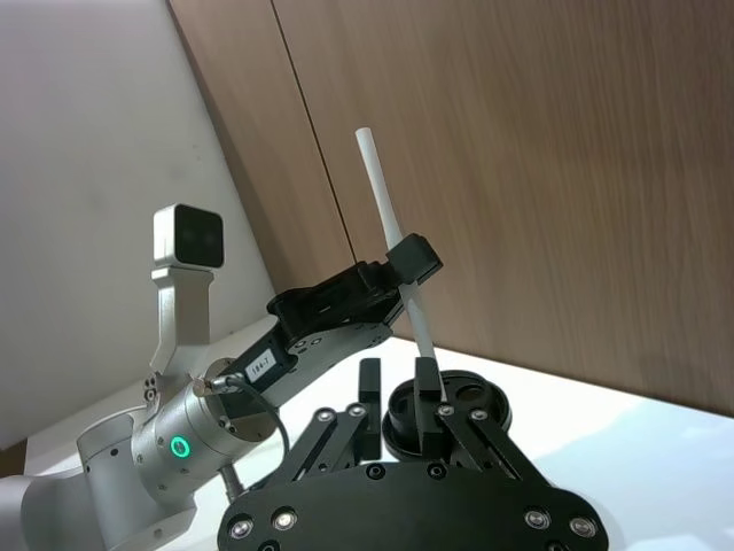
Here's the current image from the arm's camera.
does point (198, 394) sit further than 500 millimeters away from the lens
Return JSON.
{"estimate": false}
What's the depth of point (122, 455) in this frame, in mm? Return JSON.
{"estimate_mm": 278}
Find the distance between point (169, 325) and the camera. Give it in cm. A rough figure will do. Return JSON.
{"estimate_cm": 29}
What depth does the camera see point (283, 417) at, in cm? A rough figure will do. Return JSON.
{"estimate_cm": 57}
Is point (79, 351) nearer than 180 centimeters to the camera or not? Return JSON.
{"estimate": true}
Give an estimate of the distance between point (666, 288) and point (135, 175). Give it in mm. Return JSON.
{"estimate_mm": 825}
